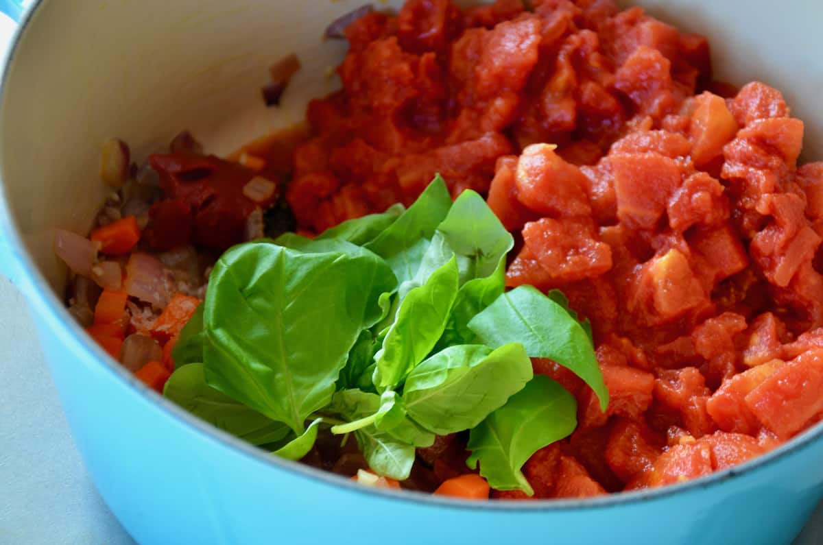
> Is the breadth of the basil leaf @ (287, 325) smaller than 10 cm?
Yes.
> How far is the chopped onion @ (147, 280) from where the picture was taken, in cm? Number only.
43
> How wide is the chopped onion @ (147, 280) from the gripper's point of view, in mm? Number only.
14
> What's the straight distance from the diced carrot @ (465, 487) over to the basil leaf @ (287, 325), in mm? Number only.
63
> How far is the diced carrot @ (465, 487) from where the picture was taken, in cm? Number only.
36
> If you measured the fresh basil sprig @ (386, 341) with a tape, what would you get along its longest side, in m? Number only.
0.11
